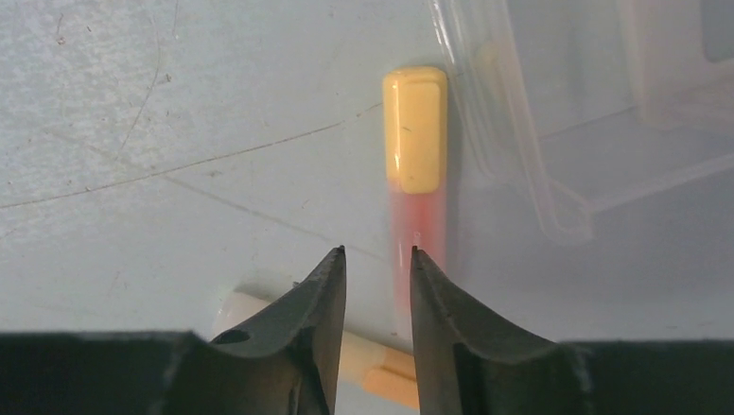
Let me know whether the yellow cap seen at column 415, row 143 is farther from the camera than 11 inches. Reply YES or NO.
NO
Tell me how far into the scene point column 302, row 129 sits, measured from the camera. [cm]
It's roughly 16.3 centimeters from the lens.
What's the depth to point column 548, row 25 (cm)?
Somewhere near 15.0 centimeters.
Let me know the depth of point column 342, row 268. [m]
0.124 meters or so.
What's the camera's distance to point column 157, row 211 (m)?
Roughly 0.173 meters.
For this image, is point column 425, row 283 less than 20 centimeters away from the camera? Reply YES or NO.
YES
